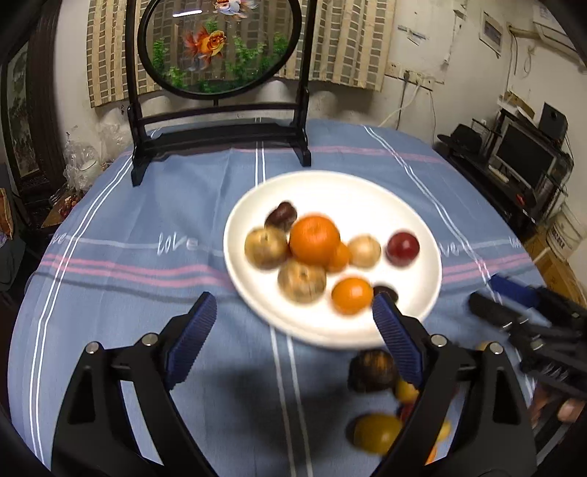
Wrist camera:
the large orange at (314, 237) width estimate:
4.4 cm
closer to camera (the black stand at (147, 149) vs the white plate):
the white plate
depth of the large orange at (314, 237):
19.2 cm
